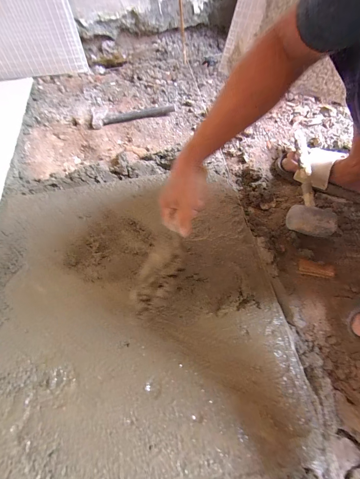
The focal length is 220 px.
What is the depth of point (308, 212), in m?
0.520
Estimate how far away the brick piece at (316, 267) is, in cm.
47.1
